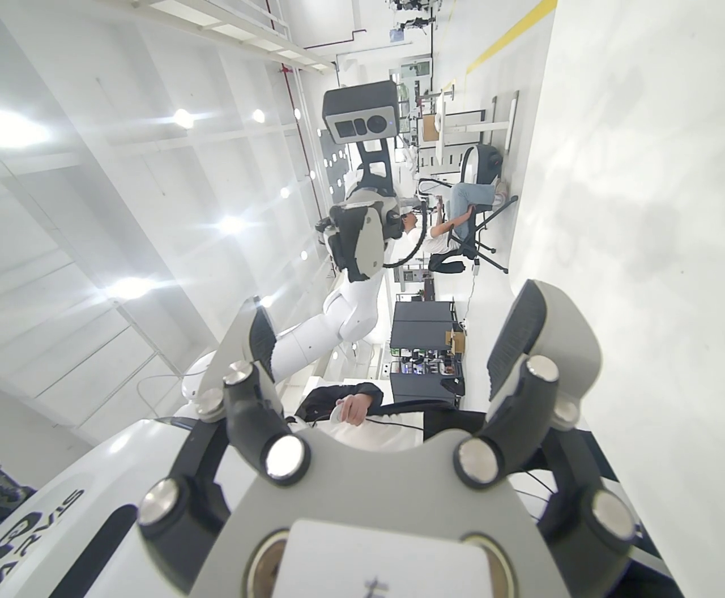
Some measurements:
What distance separates the surface at <235, 105> from the camera in feet?

12.2

how far is the surface at <480, 218> from the surface at <290, 293> in real life
(Unit: feet)

12.4

the surface at <480, 218> further from lens than the surface at <162, 358>

No

Checking: how far is the surface at <418, 60> from my camera right now in feet?

16.1

i need the depth for the surface at <493, 427>
(Unit: feet)

0.2

The surface at <545, 29> — depth in feet?

5.6

What distance separates the surface at <290, 293> from the camera in feet?

16.2

